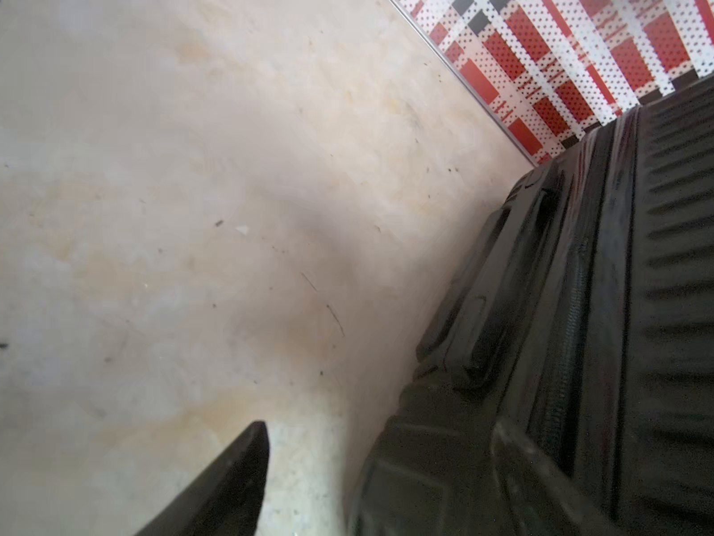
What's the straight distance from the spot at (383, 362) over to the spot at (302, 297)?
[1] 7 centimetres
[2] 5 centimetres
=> [1] 7 centimetres
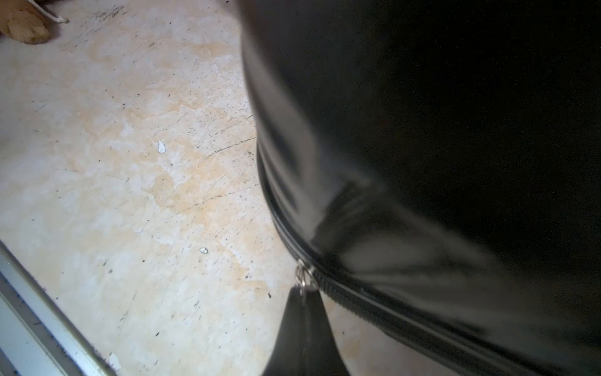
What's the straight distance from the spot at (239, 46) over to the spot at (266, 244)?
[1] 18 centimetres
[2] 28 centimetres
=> [2] 28 centimetres
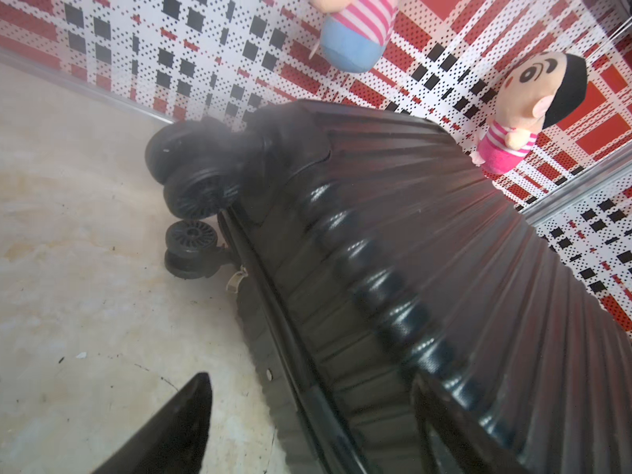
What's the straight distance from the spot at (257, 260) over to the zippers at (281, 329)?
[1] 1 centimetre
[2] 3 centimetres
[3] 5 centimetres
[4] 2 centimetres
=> [3] 5 centimetres
